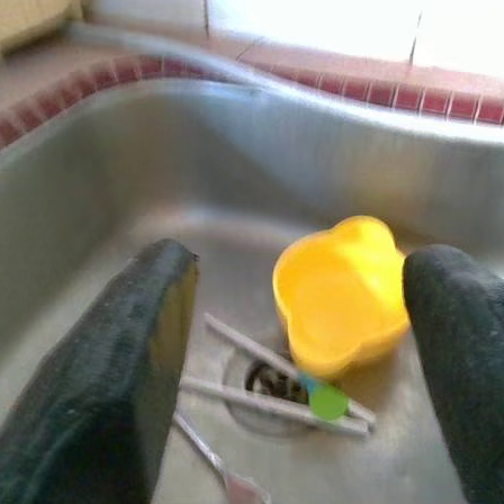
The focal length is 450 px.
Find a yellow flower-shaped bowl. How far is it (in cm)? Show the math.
Position in the image: (343, 290)
Edge pixels: (316, 232), (373, 363)
Size in the image = √((373 − 316)² + (363 − 232)²) = 143 px
Actual size ≈ 10.6 cm
Depth = focal length × actual size ÷ size in the image = 450 × 10.6 ÷ 143 = 33.4 cm
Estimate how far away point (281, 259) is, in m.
0.335
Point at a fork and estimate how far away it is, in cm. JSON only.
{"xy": [228, 477], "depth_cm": 28.6}
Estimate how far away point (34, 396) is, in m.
0.058
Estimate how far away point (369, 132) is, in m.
0.323
